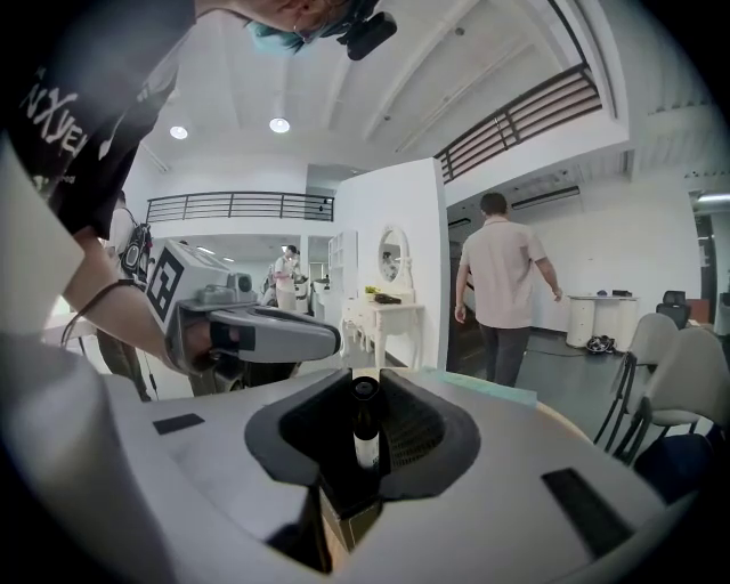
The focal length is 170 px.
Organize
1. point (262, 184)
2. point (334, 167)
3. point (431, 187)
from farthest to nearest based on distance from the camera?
1. point (334, 167)
2. point (262, 184)
3. point (431, 187)

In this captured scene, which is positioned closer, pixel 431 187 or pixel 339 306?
pixel 431 187

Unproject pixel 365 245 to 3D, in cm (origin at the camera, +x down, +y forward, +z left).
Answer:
(-69.2, 263.2, -1.7)

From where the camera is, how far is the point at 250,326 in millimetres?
113

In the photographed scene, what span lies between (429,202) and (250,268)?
23.118ft

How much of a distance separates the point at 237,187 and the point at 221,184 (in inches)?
22.70

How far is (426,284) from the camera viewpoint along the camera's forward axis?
4.594 ft

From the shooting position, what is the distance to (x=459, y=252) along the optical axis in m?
1.324

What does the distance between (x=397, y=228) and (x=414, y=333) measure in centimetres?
103.8

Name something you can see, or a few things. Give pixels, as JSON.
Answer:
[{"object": "marker", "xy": [366, 428]}]

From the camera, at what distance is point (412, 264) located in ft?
5.104

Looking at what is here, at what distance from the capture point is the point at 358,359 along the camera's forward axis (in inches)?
83.87

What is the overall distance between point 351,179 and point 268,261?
4895 mm

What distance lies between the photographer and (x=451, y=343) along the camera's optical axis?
1.327 metres

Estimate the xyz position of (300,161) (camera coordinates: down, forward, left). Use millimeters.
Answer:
(-4167, 4618, 2065)

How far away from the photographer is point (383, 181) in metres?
2.025

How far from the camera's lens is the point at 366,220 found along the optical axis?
2.578m

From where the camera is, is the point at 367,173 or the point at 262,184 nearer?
the point at 367,173
